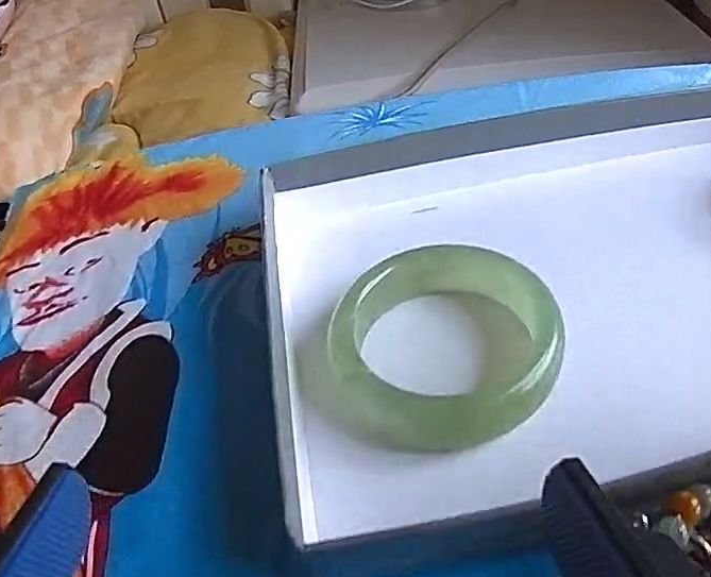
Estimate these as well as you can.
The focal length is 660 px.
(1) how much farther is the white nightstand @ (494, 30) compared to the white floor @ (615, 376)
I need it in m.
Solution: 0.527 metres
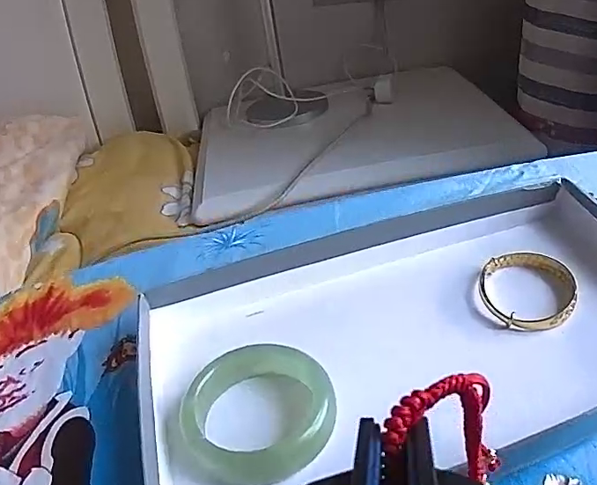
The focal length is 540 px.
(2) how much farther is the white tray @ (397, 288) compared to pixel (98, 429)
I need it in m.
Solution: 0.043 metres
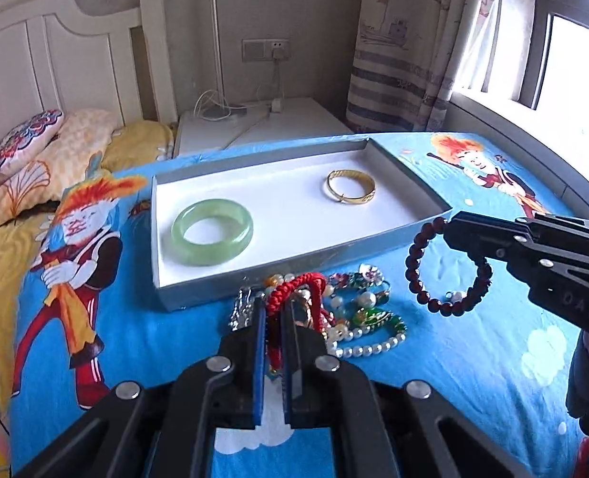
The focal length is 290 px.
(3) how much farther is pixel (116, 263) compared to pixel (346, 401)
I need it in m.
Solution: 0.184 metres
